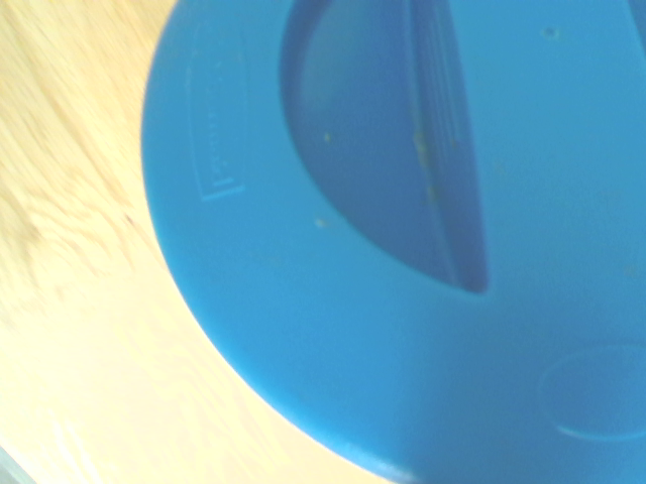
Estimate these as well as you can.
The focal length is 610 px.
pixel 7,349 z-depth (m): 0.36
pixel 63,335 distance from lens (m): 0.36
measured distance pixel 4,352 to pixel 63,335 (m): 0.03
pixel 144,343–pixel 93,411 distance (m): 0.06
pixel 202,422 camera depth (m): 0.41
